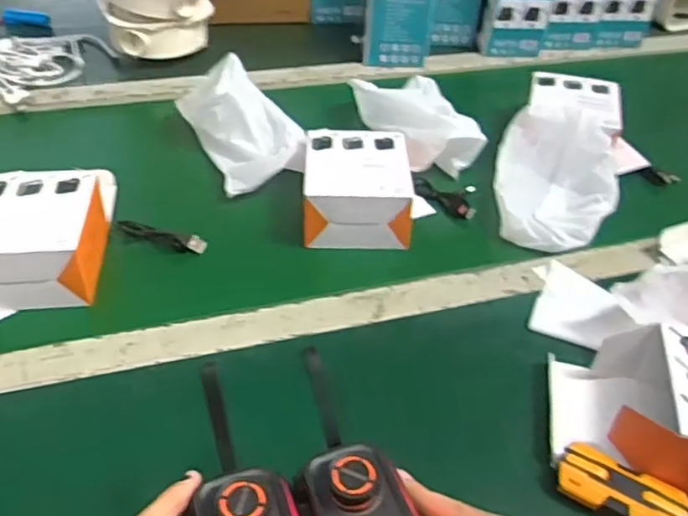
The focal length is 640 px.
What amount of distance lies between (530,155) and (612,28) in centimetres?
45.9

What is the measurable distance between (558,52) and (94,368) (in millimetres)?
834

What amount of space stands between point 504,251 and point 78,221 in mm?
407

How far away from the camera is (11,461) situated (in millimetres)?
431

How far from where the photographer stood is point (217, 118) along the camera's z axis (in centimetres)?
69.9

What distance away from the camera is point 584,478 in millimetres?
413

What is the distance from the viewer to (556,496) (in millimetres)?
416

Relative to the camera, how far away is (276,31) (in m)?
1.02

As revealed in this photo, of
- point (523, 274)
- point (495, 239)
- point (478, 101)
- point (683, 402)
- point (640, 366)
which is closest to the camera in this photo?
point (683, 402)

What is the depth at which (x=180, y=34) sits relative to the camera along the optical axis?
2.768ft

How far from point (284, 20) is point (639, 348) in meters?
0.76

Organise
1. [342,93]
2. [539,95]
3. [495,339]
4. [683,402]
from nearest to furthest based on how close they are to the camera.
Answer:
[683,402] < [495,339] < [539,95] < [342,93]

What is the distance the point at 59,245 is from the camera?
1.661ft

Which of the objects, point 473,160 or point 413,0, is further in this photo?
point 413,0

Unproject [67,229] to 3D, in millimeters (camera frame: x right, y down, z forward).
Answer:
(-223, -23, 518)

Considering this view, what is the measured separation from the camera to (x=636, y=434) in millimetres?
422

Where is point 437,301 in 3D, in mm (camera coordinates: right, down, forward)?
(80, 38, 555)

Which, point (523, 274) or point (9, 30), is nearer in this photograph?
point (523, 274)

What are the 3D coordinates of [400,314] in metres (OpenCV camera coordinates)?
(0.048, 0.048, 0.544)

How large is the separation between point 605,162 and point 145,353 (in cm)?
48.7

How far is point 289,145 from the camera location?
66.1 centimetres

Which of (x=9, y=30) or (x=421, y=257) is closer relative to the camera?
(x=421, y=257)

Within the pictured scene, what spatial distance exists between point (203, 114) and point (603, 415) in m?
0.51
